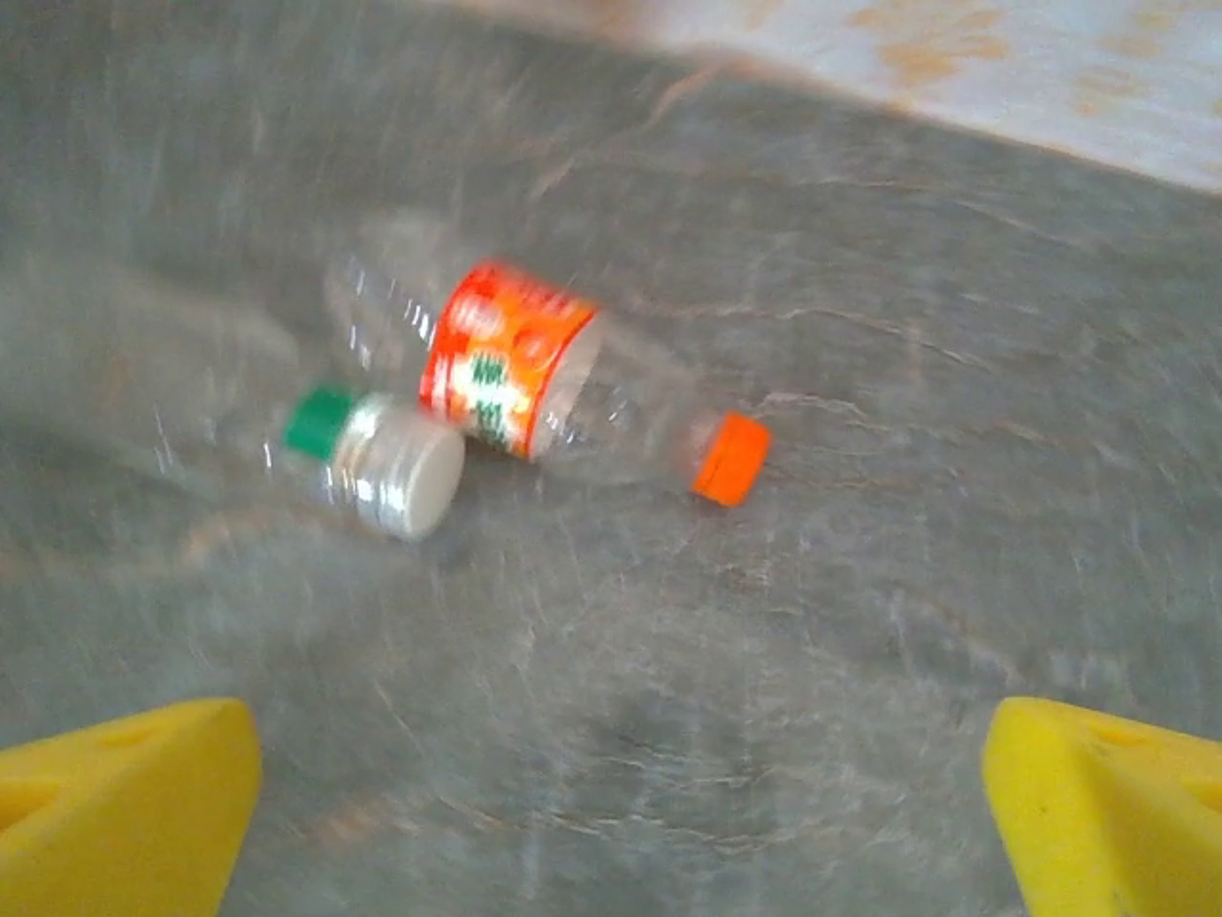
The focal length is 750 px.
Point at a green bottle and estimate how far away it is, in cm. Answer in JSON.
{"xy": [373, 461], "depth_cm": 23.0}
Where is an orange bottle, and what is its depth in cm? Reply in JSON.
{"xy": [506, 363], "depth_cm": 23.2}
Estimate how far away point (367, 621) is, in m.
0.259
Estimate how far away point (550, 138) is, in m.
0.331
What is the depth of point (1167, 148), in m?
0.306
